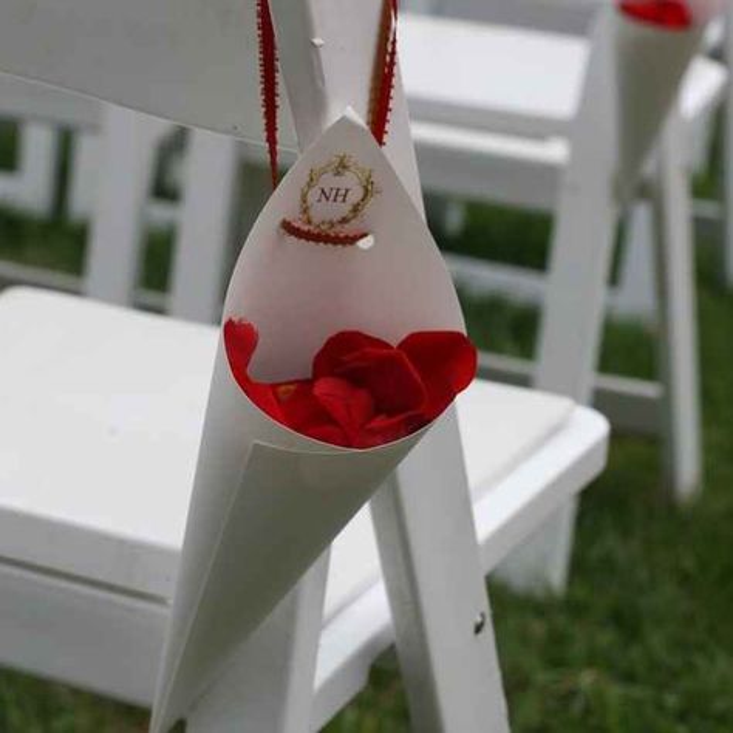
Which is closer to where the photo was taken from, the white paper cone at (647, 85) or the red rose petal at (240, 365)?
The red rose petal
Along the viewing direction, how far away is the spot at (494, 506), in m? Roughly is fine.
1.90 m
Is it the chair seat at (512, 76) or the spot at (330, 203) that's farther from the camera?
The chair seat at (512, 76)
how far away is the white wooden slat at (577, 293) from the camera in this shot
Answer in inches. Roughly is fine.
118 in
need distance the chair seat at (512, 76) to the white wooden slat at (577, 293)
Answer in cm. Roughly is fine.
25 cm
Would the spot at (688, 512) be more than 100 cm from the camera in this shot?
Yes
